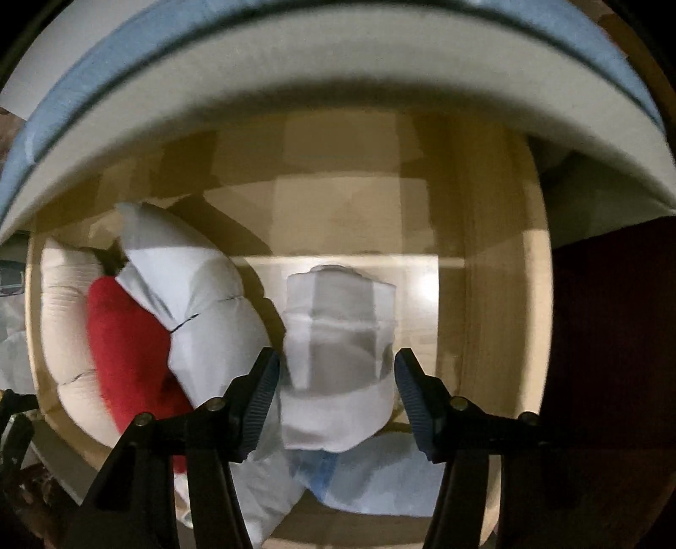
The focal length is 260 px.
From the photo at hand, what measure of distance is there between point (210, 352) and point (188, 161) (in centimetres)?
16.3

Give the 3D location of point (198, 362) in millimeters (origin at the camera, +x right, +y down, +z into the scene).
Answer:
(-72, 40, 118)

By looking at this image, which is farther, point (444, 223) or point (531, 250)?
point (444, 223)

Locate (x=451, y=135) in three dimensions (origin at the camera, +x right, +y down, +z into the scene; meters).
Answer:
(0.088, -0.116, 0.163)

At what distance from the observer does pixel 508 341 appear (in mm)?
108

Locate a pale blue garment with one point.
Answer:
(380, 477)

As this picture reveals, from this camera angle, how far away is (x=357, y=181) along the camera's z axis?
164 millimetres

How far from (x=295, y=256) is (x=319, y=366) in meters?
0.075

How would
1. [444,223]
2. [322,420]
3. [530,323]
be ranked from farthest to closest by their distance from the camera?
[444,223] → [322,420] → [530,323]

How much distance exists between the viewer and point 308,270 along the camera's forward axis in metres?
0.164

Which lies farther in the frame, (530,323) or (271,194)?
(271,194)

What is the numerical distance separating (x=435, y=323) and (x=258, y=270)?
0.120 metres

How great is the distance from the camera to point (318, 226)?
165mm

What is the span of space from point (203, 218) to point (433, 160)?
174 mm

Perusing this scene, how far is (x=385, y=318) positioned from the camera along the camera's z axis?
138 millimetres

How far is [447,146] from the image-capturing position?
6.32 inches

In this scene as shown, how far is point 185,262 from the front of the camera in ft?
0.415

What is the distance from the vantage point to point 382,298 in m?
0.141
